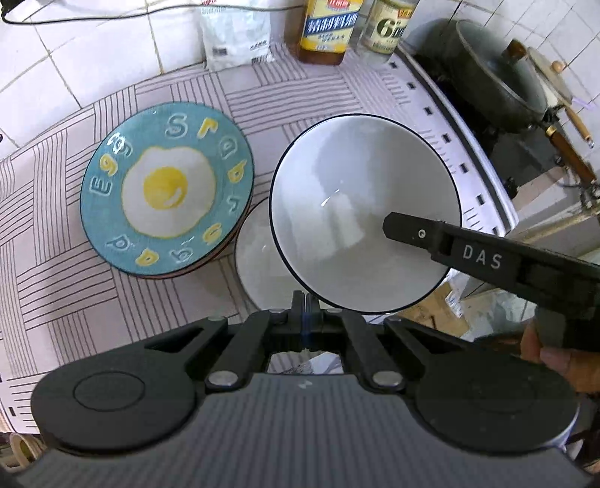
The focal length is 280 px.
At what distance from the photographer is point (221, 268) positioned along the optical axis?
0.291 m

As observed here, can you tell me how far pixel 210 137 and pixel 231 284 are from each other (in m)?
0.169

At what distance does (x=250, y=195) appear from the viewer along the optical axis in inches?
10.69

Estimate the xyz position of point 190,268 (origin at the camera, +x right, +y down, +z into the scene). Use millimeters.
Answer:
(-104, 32, 241)

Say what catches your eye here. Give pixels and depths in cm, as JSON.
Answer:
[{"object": "black lidded pot", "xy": [498, 82], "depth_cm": 34.9}]

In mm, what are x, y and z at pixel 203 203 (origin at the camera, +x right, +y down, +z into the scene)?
(-108, -33, 285)

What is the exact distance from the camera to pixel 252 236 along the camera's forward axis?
298 millimetres

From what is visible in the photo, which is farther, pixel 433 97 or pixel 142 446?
pixel 433 97

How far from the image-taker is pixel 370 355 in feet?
0.224

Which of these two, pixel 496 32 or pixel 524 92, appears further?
pixel 496 32

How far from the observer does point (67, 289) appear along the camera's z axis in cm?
24.9

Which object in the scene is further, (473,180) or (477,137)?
(477,137)

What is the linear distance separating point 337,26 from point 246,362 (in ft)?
1.405

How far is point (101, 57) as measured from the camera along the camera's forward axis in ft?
0.860

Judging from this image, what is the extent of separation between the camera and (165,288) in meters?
0.274

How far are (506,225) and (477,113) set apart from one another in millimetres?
229

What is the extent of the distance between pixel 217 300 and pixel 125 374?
23.4 cm

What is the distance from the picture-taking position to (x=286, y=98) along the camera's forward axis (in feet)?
1.209
